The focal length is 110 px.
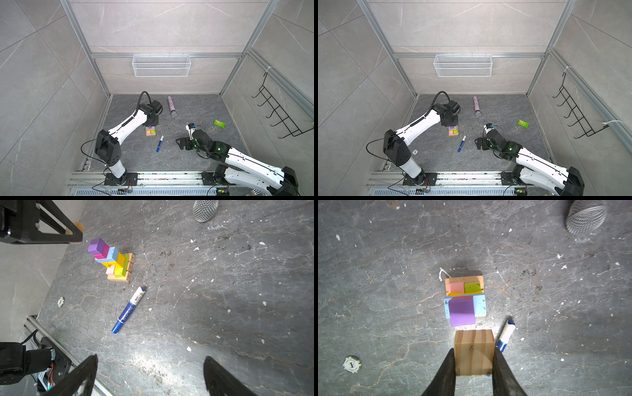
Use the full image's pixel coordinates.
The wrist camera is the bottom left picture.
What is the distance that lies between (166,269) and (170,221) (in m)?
0.135

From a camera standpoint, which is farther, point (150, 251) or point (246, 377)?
point (150, 251)

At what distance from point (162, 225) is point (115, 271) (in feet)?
0.595

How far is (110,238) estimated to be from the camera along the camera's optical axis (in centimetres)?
40.1

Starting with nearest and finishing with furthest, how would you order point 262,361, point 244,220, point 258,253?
point 262,361
point 258,253
point 244,220

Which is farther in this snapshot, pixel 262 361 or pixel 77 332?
pixel 77 332

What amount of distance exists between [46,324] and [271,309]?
2.223 feet

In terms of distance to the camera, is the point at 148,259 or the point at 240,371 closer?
the point at 240,371

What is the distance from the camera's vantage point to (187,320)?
0.222 meters

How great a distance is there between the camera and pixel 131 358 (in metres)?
0.252

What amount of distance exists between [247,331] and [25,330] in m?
0.823

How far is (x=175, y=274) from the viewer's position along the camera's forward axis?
25.7cm

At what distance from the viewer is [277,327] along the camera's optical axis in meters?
0.165

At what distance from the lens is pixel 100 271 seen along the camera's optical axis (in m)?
0.378

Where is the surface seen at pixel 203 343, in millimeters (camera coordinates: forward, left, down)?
(200, -97, 78)

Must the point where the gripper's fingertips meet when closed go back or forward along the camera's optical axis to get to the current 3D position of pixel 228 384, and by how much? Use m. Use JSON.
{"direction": "back", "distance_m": 0.026}

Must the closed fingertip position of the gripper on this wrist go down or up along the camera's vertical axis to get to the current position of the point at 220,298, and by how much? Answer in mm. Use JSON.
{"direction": "up", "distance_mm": 50}

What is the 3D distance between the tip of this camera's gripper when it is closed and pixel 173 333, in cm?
14.2

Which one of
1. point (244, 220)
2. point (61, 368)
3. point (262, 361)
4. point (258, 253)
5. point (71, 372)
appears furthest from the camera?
point (61, 368)

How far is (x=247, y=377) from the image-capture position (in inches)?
6.51

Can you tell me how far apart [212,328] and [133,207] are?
43.6 cm

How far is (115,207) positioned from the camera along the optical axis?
435 mm

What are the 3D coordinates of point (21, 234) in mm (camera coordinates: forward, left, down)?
(123, 145, -68)

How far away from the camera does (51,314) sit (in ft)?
1.473

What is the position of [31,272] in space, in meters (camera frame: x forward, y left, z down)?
(0.516, 0.563, -0.114)

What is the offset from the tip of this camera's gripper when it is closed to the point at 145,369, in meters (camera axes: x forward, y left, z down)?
(0.138, 0.009, 0.092)

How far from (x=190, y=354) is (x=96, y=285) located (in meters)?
0.334
